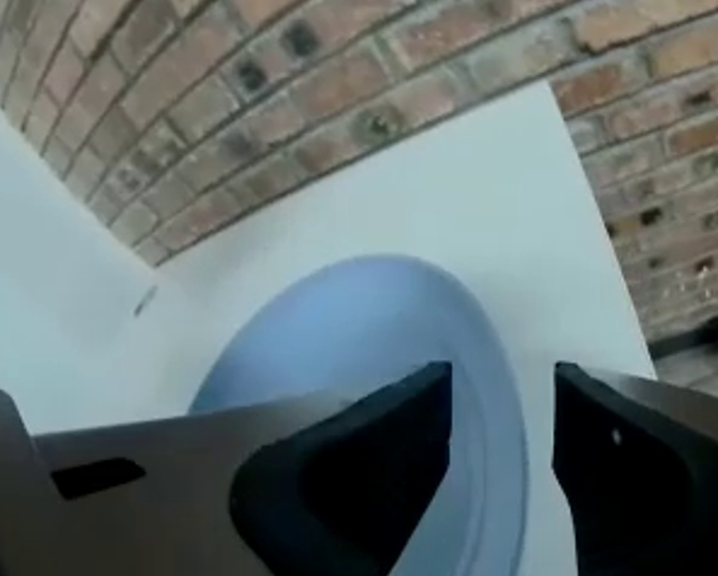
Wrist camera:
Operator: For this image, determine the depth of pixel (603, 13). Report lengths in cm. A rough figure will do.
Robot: 22
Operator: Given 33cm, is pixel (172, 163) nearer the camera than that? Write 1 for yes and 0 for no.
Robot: 0
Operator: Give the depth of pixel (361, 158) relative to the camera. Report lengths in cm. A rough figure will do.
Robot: 43
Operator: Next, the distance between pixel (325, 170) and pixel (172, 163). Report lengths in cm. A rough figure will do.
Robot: 24
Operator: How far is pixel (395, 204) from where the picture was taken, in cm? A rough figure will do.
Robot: 36
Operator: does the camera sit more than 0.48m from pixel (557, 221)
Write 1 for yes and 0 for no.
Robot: 0
